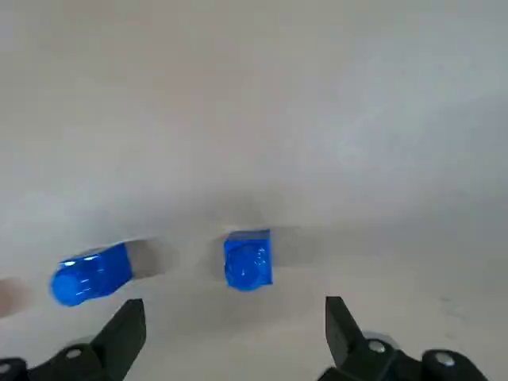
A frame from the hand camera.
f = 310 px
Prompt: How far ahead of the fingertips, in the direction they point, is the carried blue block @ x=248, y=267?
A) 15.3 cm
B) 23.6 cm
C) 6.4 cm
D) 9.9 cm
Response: C)

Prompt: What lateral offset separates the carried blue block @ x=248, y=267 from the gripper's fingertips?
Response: 0.3 cm to the right.

